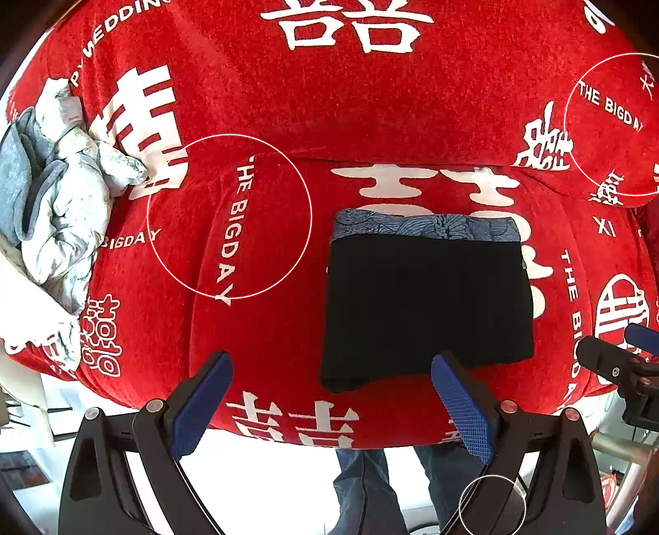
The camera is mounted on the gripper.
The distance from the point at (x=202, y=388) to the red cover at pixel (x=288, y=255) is 31.0 cm.
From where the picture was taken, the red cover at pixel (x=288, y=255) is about 38.5 cm away.
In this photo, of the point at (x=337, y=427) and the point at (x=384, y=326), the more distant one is the point at (x=337, y=427).
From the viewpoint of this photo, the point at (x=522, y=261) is 27.5 cm away.
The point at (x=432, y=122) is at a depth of 33.1 cm.
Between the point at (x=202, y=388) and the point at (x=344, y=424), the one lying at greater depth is the point at (x=344, y=424).
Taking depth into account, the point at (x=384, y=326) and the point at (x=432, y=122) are 33.2 cm apart.
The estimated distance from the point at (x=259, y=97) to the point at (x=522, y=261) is 47.6 cm.
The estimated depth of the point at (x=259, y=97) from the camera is 33.0 cm.
